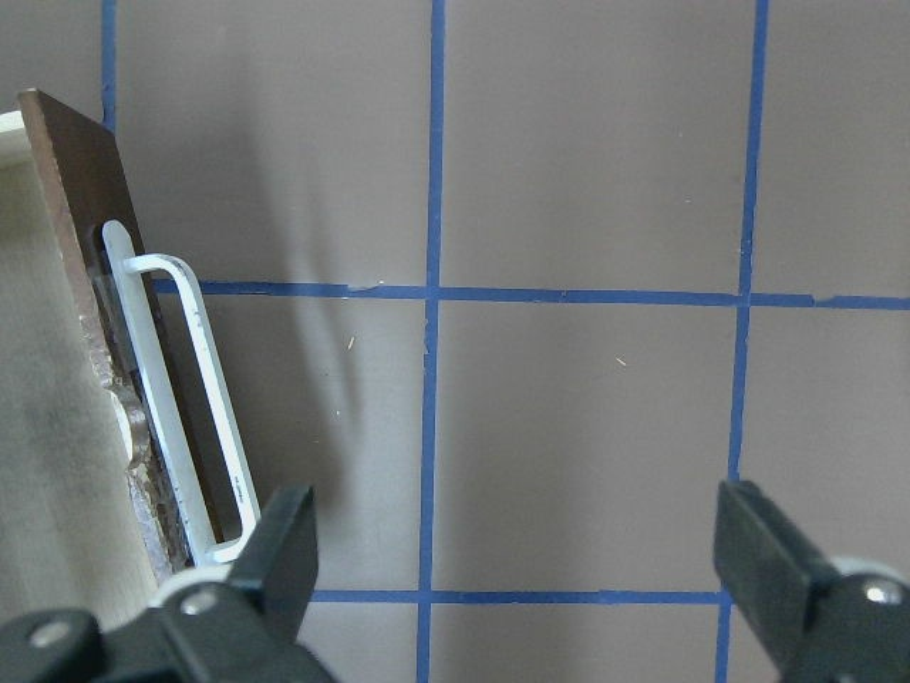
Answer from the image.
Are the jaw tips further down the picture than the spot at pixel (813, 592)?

no

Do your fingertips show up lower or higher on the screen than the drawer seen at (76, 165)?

lower

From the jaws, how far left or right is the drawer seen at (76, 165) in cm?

left 20.7

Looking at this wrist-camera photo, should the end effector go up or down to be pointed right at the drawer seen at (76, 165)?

up

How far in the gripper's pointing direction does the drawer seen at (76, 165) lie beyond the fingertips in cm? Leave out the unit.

18.4

